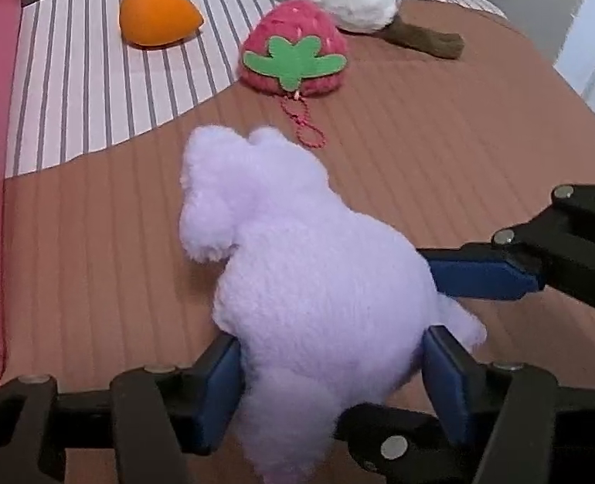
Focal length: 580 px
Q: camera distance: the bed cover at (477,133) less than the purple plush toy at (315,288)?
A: no
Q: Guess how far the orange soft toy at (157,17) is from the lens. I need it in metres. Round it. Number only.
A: 0.33
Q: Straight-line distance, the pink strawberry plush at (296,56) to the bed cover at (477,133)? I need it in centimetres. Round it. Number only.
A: 12
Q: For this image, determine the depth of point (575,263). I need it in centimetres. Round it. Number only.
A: 16
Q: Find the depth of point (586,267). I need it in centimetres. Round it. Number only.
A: 15
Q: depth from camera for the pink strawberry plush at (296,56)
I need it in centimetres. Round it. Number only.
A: 31
